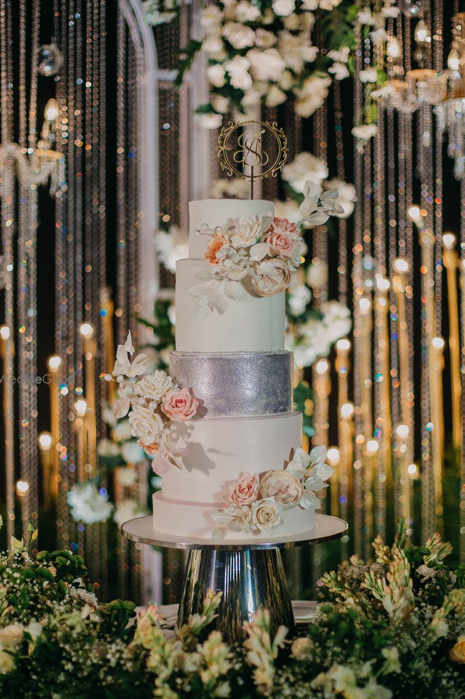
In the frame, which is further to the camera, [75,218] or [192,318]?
[75,218]

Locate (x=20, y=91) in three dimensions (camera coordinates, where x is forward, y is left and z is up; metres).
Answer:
(4.45, 0.97, 1.19)

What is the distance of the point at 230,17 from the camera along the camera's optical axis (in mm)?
4045

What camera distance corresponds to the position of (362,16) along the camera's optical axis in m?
4.01

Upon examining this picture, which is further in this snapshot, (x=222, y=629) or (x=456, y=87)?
(x=456, y=87)

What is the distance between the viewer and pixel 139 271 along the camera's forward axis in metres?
4.64

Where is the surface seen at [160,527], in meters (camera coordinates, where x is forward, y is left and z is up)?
(2.62, 0.20, -0.49)

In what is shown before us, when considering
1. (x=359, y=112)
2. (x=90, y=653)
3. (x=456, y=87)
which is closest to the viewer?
(x=90, y=653)

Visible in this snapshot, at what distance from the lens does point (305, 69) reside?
4.15 metres

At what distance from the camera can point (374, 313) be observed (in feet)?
15.9

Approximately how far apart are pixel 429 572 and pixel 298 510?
19.0 inches

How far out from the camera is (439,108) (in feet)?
13.1

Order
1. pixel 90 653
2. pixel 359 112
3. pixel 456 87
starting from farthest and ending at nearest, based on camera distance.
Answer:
pixel 359 112, pixel 456 87, pixel 90 653

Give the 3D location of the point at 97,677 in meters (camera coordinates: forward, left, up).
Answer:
(2.27, 0.32, -0.78)

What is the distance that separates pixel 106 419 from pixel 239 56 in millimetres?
1716

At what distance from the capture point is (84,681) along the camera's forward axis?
2252mm

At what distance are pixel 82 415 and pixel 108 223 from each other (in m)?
1.00

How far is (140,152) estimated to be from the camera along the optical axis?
4.58 metres

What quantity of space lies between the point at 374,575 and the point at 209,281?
96 centimetres

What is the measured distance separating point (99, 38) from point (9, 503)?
7.64ft

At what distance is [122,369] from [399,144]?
269cm

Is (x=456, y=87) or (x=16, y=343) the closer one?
(x=456, y=87)

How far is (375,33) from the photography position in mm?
4017
